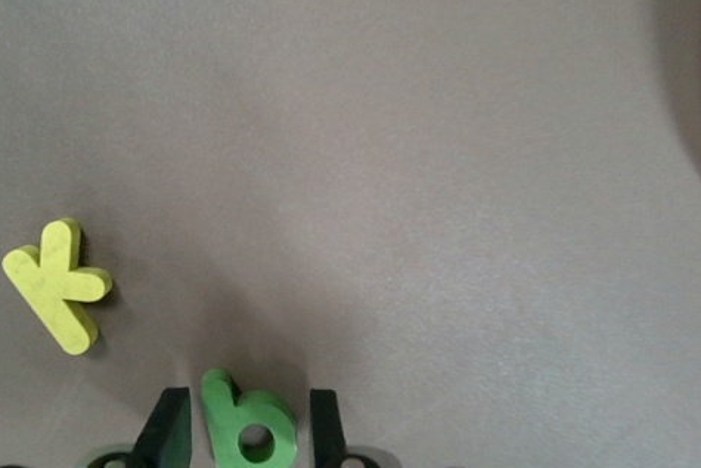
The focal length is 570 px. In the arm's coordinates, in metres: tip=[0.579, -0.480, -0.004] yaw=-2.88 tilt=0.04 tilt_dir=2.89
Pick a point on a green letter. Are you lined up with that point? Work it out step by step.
Green letter: at (245, 430)
Where the gripper would land: (247, 442)
Error right in the image ≈ 0.000 m
Error up in the image ≈ 0.003 m
Image right, in the arm's axes = (cos(yaw), sin(yaw)) = (cos(-2.88), sin(-2.88)) = (-0.966, -0.259)
Image up, in the arm's axes = (-sin(yaw), cos(yaw)) = (0.259, -0.966)
Move = error right · image right + error up · image up = 0.000 · (-0.966, -0.259) + 0.003 · (0.259, -0.966) = (0.001, -0.003) m
Goal = tip + move = (0.579, -0.480) + (0.001, -0.003) = (0.580, -0.483) m
Length of the move = √(0.001² + (-0.003)²) = 0.003 m
Lined up (within 0.02 m)? 0.003 < 0.02, so yes
